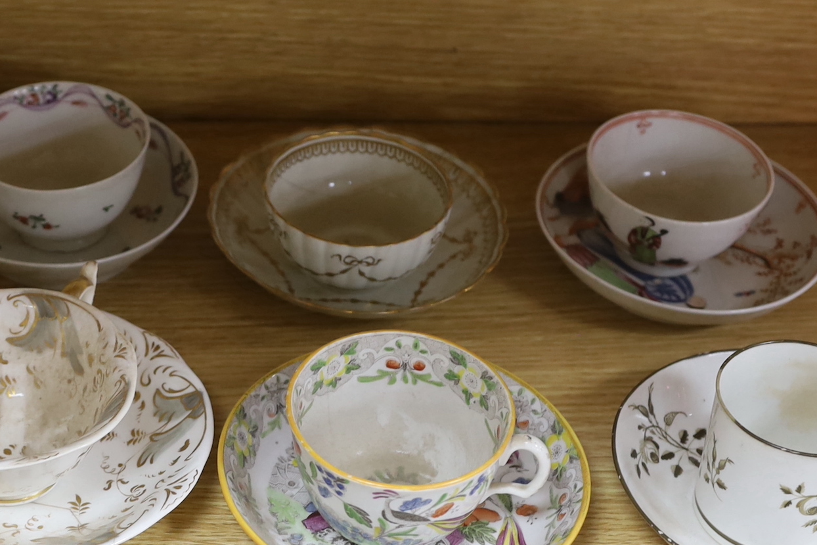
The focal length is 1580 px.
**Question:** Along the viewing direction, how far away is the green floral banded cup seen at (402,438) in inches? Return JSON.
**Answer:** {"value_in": 25.1}

